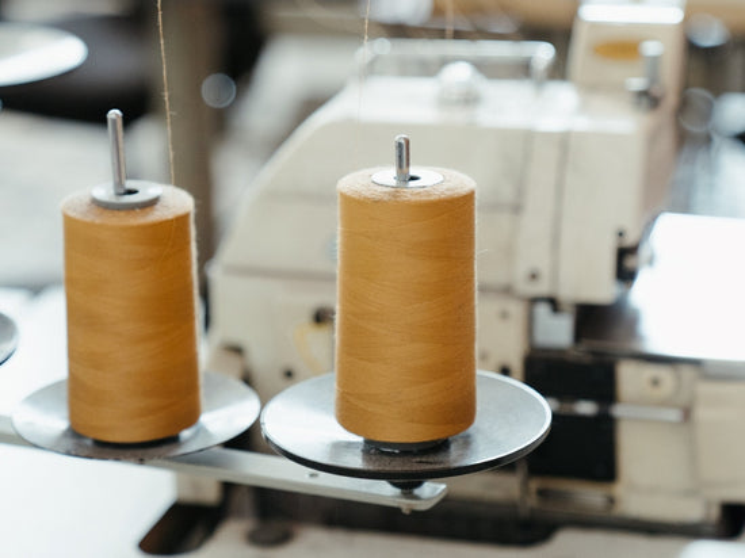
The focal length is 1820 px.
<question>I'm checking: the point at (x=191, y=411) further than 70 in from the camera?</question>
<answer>Nope</answer>
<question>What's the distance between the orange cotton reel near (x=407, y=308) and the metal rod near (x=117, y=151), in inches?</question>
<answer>It comes to 5.9 in.</answer>
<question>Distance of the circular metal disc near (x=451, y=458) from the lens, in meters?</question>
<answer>The depth is 0.814 m.</answer>
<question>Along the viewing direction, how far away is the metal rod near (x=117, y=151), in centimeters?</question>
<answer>82.1 cm, roughly.</answer>
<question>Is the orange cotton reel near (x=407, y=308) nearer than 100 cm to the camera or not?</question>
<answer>Yep</answer>
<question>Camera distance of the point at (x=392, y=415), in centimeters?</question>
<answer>Looks like 80.9 cm.</answer>
